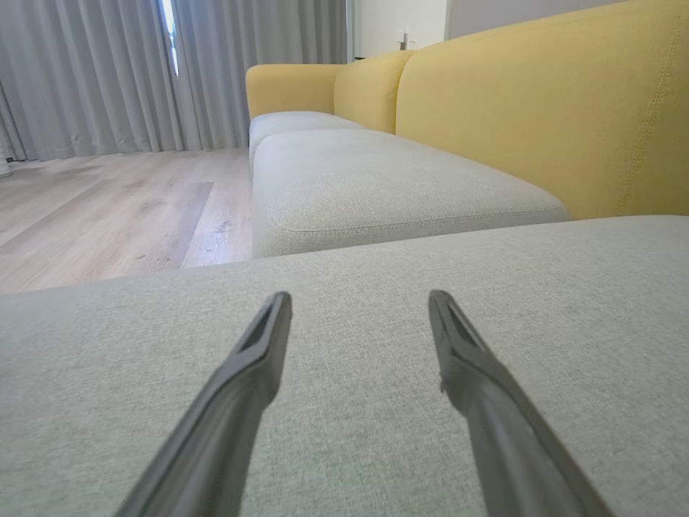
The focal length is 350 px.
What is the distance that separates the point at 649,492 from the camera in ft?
0.390

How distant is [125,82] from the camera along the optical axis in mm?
3038

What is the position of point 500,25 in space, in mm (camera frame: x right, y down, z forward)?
(582, -870, 1297)

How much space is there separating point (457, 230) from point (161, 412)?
1.625 feet

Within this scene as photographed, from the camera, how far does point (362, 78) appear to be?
6.274 ft

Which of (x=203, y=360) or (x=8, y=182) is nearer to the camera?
(x=203, y=360)

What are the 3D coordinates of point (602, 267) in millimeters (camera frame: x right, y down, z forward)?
(215, 7, 281)

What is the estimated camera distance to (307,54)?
328.4cm

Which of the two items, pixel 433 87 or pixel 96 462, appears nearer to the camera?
pixel 96 462

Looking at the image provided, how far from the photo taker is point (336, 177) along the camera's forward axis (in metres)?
0.668

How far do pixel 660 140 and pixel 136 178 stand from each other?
2588mm

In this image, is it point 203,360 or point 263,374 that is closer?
point 263,374

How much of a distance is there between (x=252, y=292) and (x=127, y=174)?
8.691 feet

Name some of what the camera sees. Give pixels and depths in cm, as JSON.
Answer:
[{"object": "pale wood floor", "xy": [77, 208], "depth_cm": 176.0}, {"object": "yellow-backed sofa", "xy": [581, 108], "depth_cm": 63.8}]

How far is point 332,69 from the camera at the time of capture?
2572 millimetres

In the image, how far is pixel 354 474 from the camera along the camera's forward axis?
0.131 meters

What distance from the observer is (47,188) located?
215.9 cm

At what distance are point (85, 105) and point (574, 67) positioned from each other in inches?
144.57
